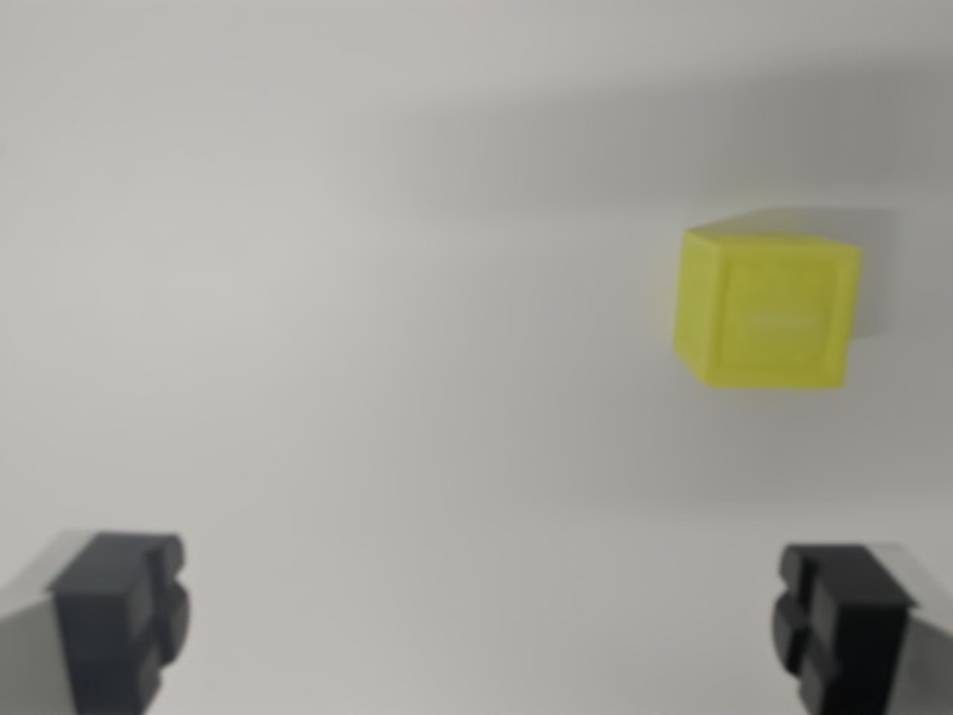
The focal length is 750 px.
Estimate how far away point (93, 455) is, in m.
0.364
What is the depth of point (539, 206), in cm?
32.9
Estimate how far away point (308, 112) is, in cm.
32.0
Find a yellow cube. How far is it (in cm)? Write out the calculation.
Location: (766, 298)
Edges: (680, 304), (852, 318)
Size in the image = sqrt((852 - 680)^2 + (318 - 304)^2) = 173 px
Actual size: about 6.6 cm
Distance = focal length * actual size / size in the image = 750 * 6.6 / 173 = 28.6 cm
